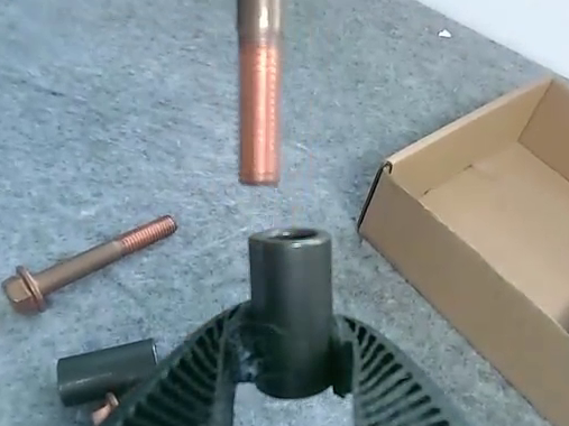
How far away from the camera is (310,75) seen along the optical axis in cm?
35.1

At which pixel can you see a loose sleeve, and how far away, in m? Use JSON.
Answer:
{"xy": [109, 372], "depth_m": 0.189}

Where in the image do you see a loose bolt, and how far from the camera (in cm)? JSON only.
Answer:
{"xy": [86, 260], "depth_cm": 22.2}

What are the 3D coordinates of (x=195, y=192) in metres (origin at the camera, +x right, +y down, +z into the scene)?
(-0.046, -0.011, 0.267)

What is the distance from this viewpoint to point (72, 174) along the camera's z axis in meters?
0.263

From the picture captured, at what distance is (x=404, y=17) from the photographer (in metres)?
0.428

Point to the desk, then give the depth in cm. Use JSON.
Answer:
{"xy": [86, 122], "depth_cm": 28.8}

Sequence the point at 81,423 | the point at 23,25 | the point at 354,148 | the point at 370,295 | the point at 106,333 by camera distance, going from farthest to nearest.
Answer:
1. the point at 23,25
2. the point at 354,148
3. the point at 370,295
4. the point at 106,333
5. the point at 81,423

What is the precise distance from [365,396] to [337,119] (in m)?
0.250

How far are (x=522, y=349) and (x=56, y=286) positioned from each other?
0.637 feet

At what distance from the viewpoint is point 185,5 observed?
1.263 ft

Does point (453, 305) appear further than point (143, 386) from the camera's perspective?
Yes

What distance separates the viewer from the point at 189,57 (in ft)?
1.122

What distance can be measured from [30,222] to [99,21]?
173mm

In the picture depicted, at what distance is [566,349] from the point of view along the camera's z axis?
0.186m

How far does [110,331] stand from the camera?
212 mm

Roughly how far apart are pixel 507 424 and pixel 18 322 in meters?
0.206

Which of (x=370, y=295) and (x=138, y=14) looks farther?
(x=138, y=14)

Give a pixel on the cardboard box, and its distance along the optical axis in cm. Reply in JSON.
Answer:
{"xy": [456, 247], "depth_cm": 21.0}

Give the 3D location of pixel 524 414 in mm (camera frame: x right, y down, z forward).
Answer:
(104, 87, 212)

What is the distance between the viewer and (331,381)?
0.111m
